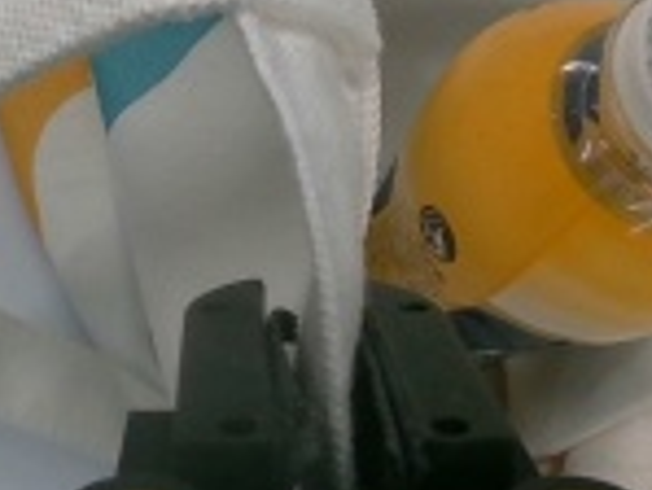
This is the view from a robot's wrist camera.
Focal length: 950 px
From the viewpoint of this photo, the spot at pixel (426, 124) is 0.169 m away.
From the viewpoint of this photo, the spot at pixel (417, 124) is 0.174 m away.
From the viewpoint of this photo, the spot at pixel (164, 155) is 0.135 m away.
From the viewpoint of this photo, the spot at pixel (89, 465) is 0.244 m away.
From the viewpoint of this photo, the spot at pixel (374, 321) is 0.106 m away.
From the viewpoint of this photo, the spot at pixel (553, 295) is 0.159 m away.
